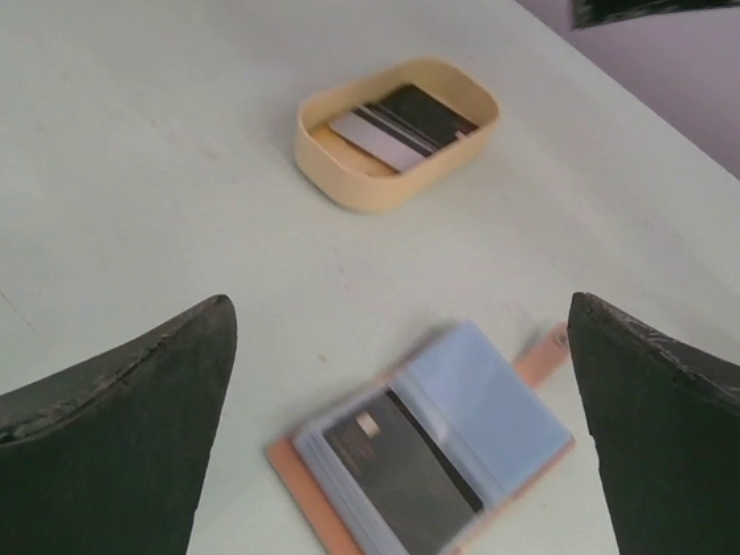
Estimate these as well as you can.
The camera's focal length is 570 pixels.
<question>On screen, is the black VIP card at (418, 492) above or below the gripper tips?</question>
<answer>Below.</answer>
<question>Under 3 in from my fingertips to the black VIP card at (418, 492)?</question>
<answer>No.</answer>
